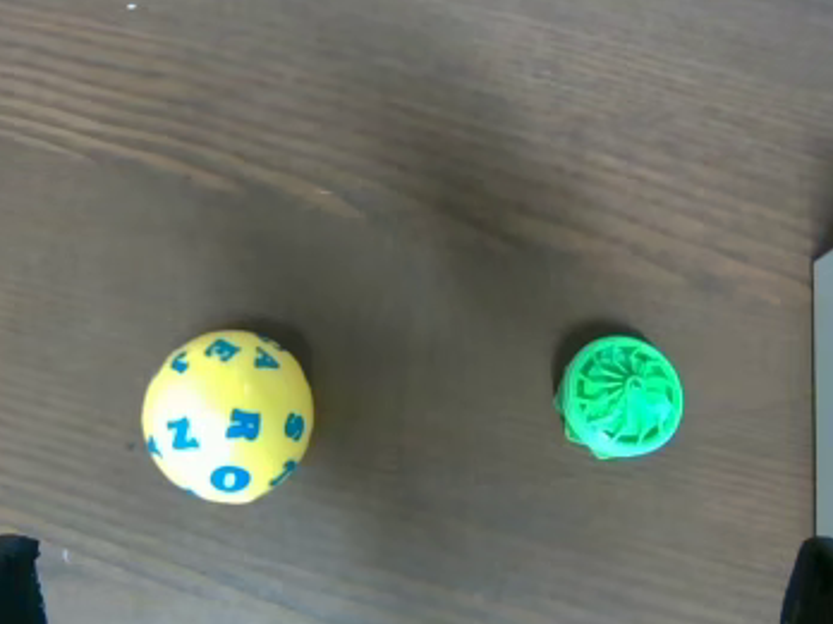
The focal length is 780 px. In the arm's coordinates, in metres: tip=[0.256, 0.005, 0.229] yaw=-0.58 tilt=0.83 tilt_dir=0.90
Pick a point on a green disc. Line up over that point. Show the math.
Green disc: at (618, 395)
Spot straight below the gripper: (345, 596)
Gap right in the picture ~ 0.110 m
Gap up in the picture ~ 0.080 m
Picture right, in the arm's axes = (cos(yaw), sin(yaw)) = (cos(-0.58), sin(-0.58)) = (0.836, -0.548)
Picture up, in the arm's axes = (-sin(yaw), cos(yaw)) = (0.548, 0.836)
Move = gap right * picture right + gap up * picture up = 0.110 * (0.836, -0.548) + 0.080 * (0.548, 0.836) = (0.136, 0.007) m
Target = tip + move = (0.256, 0.005) + (0.136, 0.007) = (0.392, 0.012) m
Length of the move = sqrt(0.136**2 + 0.007**2) = 0.136 m
Lined up to begin with (within 0.02 m)? 0.136 >= 0.02, so no
